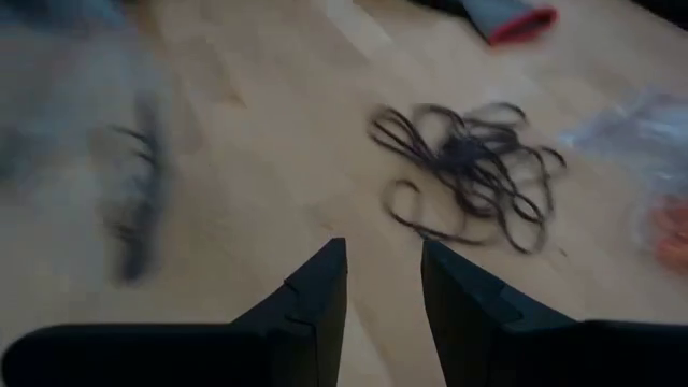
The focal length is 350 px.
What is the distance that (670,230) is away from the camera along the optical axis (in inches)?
9.33

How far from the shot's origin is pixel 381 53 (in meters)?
0.362

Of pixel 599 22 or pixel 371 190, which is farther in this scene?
pixel 599 22

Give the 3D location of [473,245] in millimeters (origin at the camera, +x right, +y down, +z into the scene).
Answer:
(87, 34, 241)

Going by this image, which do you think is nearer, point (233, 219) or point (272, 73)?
point (233, 219)

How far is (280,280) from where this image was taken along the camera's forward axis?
8.94 inches

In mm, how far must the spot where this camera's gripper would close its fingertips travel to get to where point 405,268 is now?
129

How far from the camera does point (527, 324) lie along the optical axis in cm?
5.7

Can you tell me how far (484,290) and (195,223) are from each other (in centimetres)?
22.6

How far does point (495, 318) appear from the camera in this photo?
2.34 inches

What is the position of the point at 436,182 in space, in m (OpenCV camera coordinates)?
(0.069, -0.010, 0.270)

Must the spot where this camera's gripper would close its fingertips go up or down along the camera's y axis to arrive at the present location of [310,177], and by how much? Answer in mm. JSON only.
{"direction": "up", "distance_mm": 32}

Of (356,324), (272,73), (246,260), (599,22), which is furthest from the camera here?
(599,22)

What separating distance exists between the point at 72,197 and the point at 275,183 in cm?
15.4

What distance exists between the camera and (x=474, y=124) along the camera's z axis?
0.304 metres

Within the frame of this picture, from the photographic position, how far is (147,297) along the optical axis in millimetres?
220

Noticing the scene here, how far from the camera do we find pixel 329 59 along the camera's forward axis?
14.00 inches

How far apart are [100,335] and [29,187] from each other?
320mm

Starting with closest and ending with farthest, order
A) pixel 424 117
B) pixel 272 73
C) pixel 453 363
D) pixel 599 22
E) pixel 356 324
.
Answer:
1. pixel 453 363
2. pixel 356 324
3. pixel 424 117
4. pixel 272 73
5. pixel 599 22

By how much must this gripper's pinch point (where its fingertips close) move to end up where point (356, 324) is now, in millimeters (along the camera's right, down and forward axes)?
(-5, 59, 102)

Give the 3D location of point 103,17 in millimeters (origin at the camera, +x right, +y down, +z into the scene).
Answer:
(-281, -205, 399)

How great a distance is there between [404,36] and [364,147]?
0.551ft

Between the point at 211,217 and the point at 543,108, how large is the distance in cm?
30.0

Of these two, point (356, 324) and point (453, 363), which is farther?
point (356, 324)

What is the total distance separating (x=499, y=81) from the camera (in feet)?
1.108

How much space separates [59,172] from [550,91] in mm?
433

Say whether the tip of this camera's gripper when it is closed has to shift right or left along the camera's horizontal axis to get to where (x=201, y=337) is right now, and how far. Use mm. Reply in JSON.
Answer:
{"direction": "left", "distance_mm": 25}
